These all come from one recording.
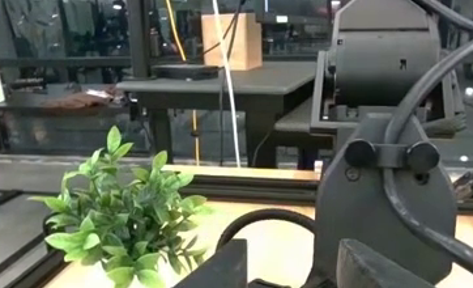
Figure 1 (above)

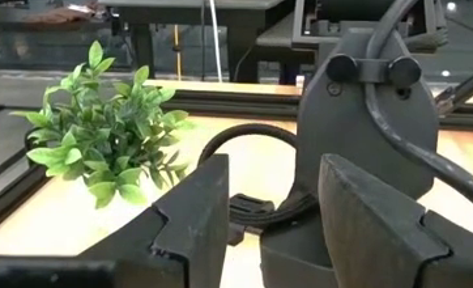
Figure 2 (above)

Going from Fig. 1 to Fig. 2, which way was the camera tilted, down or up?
down
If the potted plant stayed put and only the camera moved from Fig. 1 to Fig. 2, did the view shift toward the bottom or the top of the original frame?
the bottom
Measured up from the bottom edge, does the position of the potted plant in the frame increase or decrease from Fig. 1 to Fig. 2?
increase
